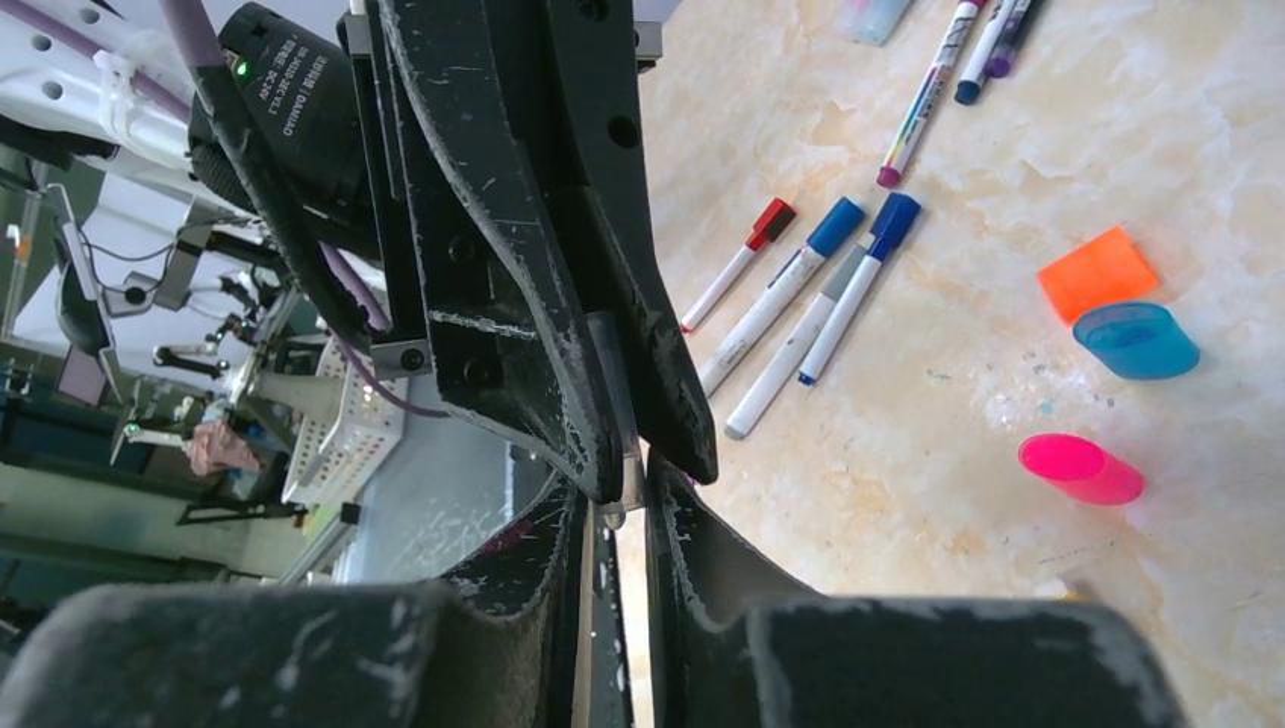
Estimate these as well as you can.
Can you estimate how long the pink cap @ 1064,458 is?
3.8 centimeters
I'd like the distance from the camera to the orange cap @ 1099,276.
23.1 centimeters
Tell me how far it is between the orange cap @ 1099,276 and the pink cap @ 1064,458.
7.3 centimeters
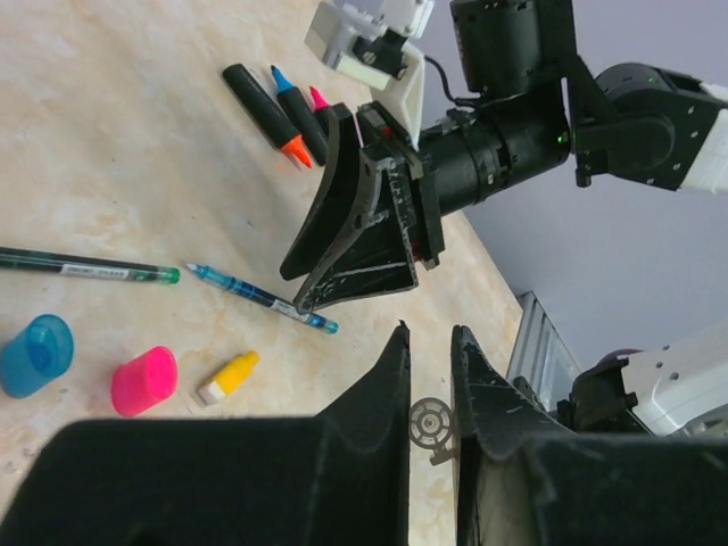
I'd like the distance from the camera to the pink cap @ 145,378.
22.2 centimeters
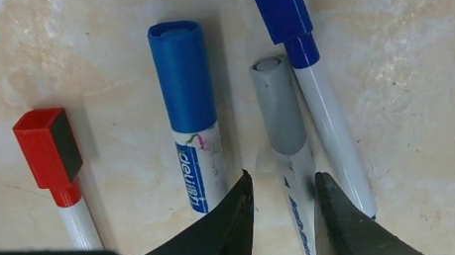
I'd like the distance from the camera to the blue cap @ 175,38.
11.7 centimeters
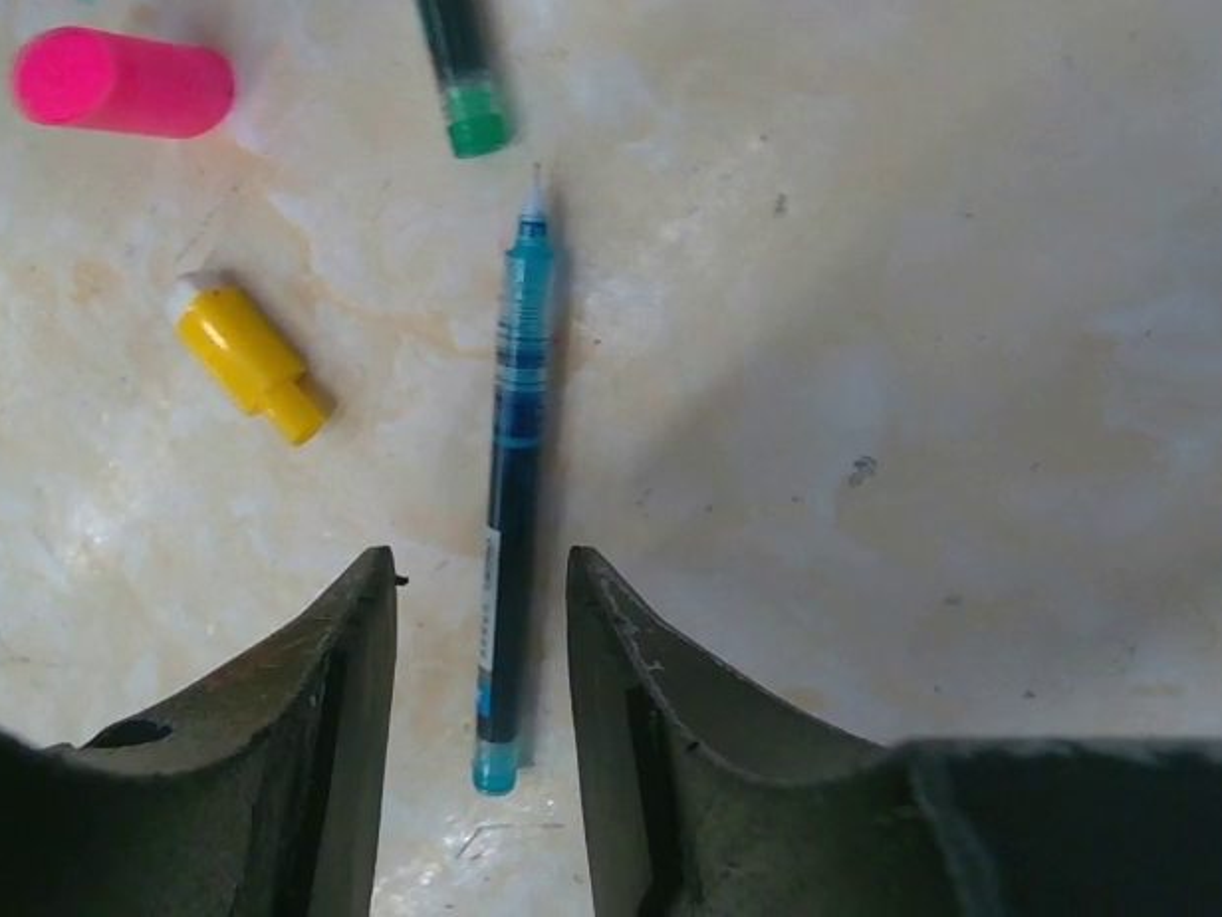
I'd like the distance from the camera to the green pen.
14.3 centimeters
